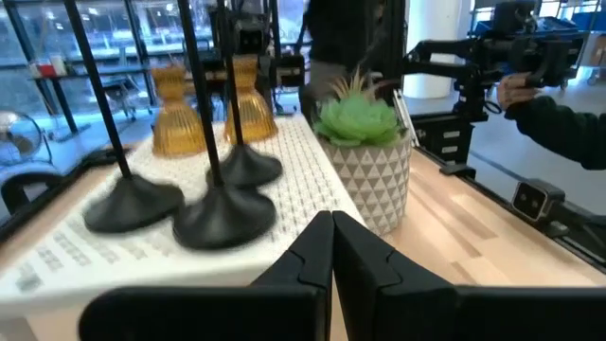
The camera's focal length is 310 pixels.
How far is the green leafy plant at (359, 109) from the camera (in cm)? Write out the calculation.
True size ≈ 9.2 cm
Edge pixels: (321, 109), (393, 109)
Size in the image = 393 - 321 = 72 px
Distance from the camera = focal length × true size / size in the image = 310 × 9.2 / 72 = 39.6 cm
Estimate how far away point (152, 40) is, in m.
4.016
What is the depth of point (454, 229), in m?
0.427
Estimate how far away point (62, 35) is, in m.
3.748
